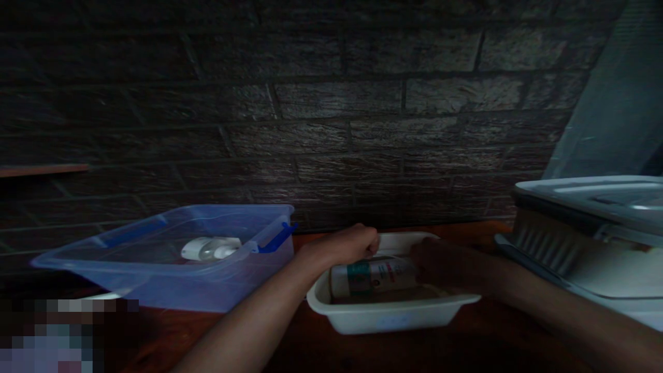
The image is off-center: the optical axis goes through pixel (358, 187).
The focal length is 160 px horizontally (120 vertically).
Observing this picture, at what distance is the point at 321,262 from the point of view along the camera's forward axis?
20.4cm

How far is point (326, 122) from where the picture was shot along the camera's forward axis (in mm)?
415

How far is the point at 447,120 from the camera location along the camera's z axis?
1.417ft

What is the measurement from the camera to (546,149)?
19.51 inches

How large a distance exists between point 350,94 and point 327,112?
75 millimetres

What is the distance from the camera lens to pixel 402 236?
0.340m

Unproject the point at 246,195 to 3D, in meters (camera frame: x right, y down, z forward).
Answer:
(-0.335, 0.030, 0.489)

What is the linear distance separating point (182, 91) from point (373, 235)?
581mm

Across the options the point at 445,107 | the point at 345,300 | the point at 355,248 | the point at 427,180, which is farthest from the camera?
the point at 427,180

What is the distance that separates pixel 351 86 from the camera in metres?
0.380

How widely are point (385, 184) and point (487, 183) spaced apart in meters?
0.340

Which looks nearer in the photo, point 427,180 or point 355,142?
point 355,142

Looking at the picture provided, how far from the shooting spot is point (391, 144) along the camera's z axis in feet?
1.484

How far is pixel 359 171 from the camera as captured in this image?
481 mm

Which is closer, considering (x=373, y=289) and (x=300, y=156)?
(x=373, y=289)

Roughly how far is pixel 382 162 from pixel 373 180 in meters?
0.073

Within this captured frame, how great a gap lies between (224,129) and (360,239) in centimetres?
47.0

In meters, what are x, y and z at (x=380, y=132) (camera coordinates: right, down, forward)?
(0.058, -0.196, 0.436)

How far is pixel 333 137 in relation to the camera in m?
0.431

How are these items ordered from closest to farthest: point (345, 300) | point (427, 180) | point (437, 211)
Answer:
1. point (345, 300)
2. point (427, 180)
3. point (437, 211)

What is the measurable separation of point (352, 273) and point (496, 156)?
0.572 metres

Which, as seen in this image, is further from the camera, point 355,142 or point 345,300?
point 355,142

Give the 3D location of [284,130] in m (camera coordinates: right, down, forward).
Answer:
(-0.187, -0.193, 0.414)
